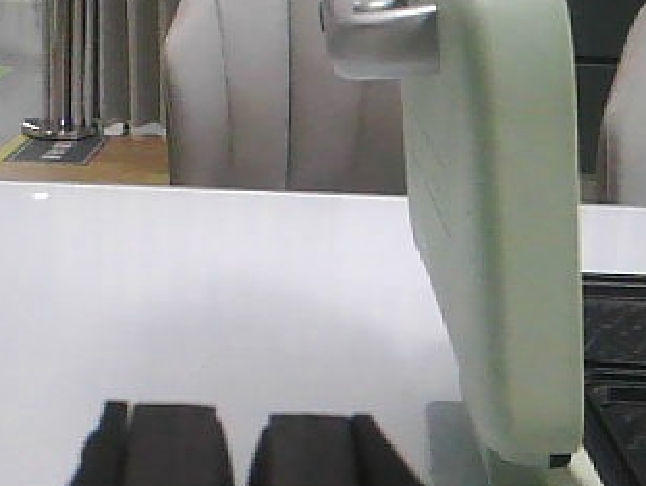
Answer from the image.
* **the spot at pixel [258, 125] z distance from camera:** 173.5 cm
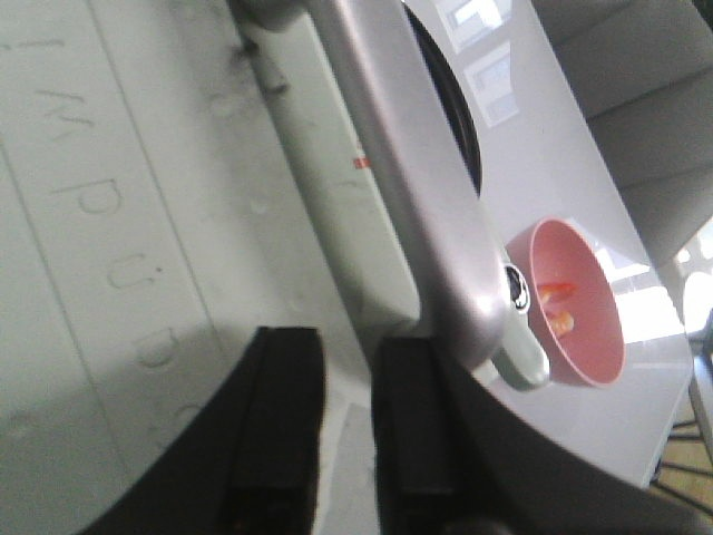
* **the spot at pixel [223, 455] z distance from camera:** 7.5 cm
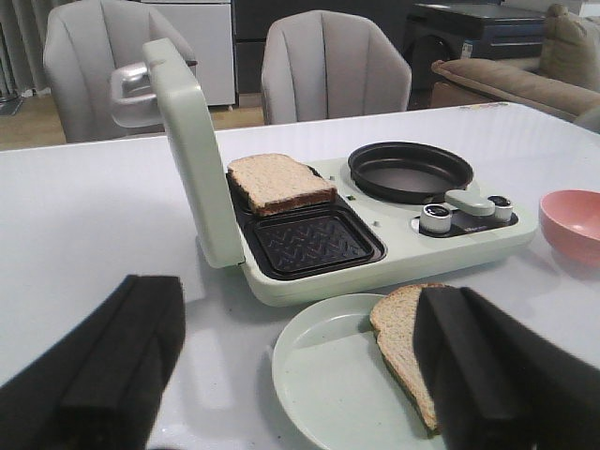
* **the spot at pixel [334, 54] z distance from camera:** 145.4 cm
